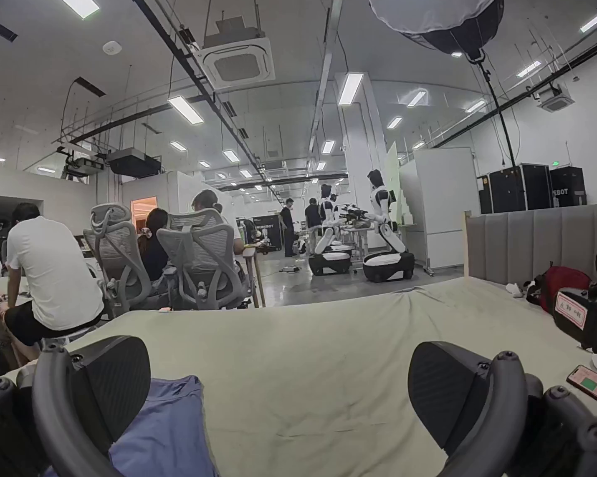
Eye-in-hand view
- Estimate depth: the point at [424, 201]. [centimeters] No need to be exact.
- 304 cm
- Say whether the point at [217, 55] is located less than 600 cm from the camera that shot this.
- Yes
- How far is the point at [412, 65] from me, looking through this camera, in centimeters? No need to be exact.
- 493 cm
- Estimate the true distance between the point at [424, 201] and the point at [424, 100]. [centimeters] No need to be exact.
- 550 cm
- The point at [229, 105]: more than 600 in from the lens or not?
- No
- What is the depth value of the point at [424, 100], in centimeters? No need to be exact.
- 616 cm
